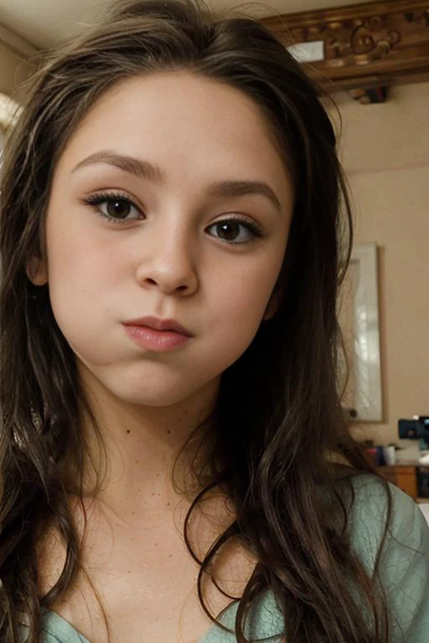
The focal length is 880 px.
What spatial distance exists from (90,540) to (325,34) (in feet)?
10.3

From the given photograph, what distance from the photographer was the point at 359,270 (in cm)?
399

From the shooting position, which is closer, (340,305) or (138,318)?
(138,318)

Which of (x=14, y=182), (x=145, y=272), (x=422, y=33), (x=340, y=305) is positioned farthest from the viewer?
(x=422, y=33)

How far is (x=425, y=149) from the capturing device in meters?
3.91

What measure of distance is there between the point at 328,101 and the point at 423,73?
2.87 metres

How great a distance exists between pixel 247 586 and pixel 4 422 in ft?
0.93

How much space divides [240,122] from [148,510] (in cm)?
35

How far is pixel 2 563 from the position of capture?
76 cm

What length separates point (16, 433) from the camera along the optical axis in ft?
2.80

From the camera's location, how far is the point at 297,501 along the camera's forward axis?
824 millimetres

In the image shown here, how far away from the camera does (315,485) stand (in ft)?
2.79

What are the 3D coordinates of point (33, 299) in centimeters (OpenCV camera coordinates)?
(-17, -2, 85)

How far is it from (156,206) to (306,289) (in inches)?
9.2

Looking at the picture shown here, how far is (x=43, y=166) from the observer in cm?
80

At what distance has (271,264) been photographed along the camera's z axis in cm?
76

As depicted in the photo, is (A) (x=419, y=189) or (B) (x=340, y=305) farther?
(A) (x=419, y=189)

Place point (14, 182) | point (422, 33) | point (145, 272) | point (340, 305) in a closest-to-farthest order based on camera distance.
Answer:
point (145, 272)
point (14, 182)
point (340, 305)
point (422, 33)

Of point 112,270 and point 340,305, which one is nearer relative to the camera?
point 112,270

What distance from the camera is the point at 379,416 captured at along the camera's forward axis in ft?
12.9

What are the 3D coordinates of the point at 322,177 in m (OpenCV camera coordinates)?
(0.10, -0.14, 0.86)

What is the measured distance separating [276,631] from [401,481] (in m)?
2.89

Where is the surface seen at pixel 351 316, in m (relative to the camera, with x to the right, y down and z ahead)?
(0.60, -0.02, 3.87)
